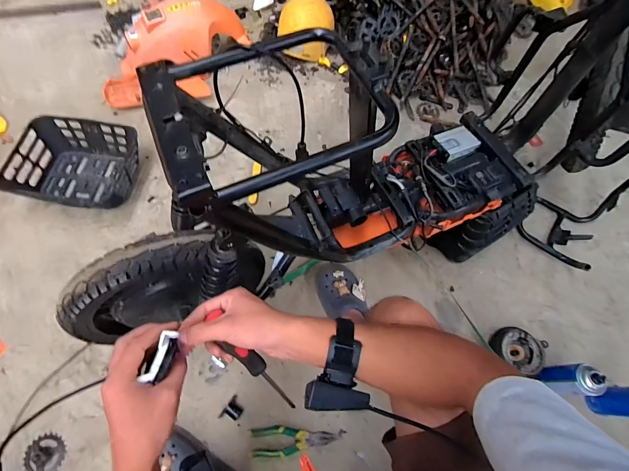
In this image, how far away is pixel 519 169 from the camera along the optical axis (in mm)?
775

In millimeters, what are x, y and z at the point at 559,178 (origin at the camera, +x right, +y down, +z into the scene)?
(829, -192, 1151)

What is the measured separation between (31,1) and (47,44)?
0.849ft

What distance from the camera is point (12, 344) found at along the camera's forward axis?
2.820 ft

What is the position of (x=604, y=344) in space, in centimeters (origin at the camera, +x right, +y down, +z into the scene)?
(80.5, 30.3, 94.4)

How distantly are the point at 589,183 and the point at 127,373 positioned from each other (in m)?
1.41

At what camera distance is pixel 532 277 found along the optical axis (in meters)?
1.01

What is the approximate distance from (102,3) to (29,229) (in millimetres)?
980

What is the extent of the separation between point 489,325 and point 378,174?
0.55m

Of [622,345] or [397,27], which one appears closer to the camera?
[622,345]

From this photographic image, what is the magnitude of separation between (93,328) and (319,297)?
0.51 meters

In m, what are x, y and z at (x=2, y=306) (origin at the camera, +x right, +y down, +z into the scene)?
(-0.825, 0.188, 0.899)

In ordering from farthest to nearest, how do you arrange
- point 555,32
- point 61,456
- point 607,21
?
point 61,456
point 555,32
point 607,21

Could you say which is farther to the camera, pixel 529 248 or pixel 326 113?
pixel 326 113

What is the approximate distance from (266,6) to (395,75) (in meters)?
0.63

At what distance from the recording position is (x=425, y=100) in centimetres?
123.3

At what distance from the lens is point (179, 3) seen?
1.10 m

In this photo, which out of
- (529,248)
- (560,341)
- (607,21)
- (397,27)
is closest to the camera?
(607,21)

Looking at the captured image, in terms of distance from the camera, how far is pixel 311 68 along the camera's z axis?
4.207ft

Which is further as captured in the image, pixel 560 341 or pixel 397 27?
pixel 397 27

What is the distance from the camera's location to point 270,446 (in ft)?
2.54

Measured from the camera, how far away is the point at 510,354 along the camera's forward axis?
0.88 meters

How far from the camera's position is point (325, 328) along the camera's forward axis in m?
0.39
